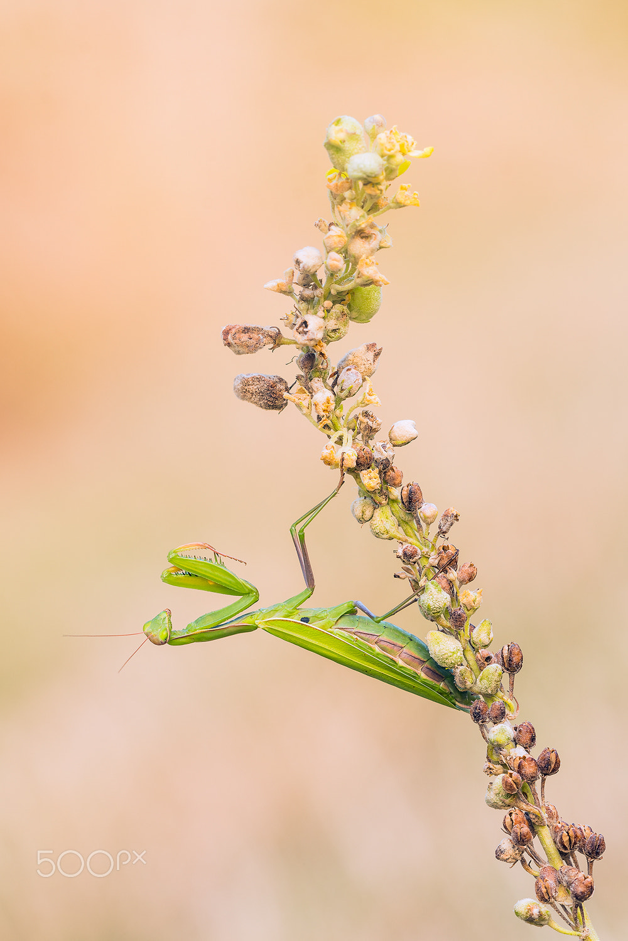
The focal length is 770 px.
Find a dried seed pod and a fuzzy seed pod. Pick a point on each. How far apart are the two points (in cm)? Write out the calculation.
Dried seed pod: at (249, 338), depth ~ 14.9 cm
Fuzzy seed pod: at (343, 140), depth ~ 13.4 cm
Gap across the image ~ 3.6 cm
Depth gap = 14.9 - 13.4 = 1.5 cm
Total distance = sqrt(gap across the image**2 + depth gap**2) = sqrt(3.6**2 + 1.5**2) = 3.9 cm
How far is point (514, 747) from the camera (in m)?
0.146
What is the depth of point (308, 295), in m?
0.145
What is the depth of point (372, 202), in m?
0.139
